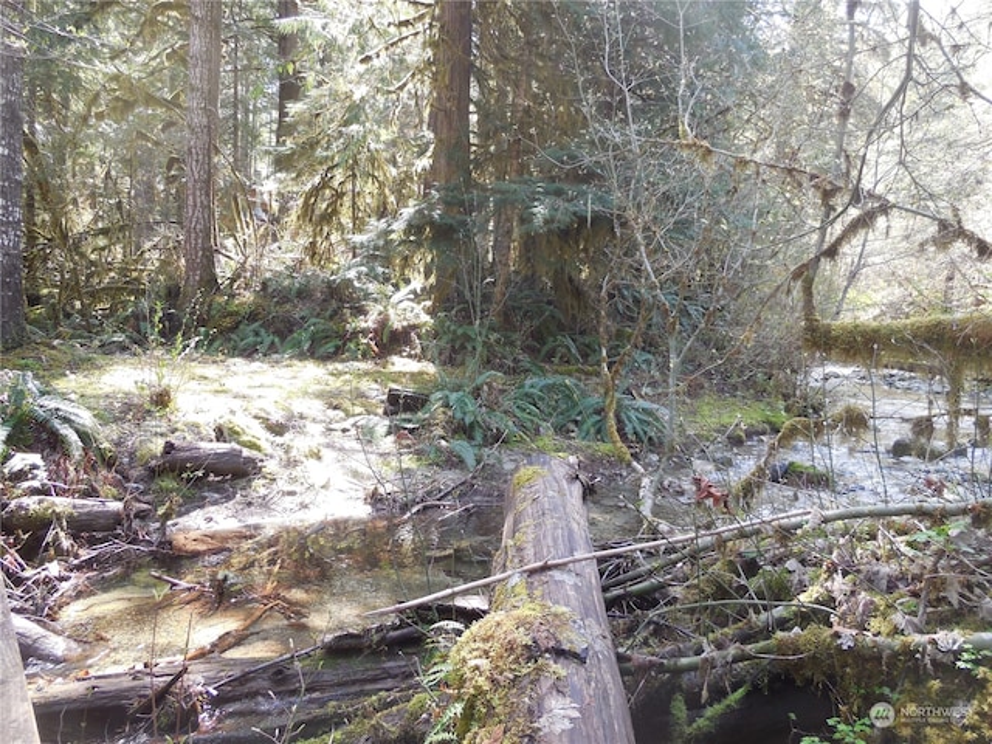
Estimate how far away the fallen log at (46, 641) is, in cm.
335.2
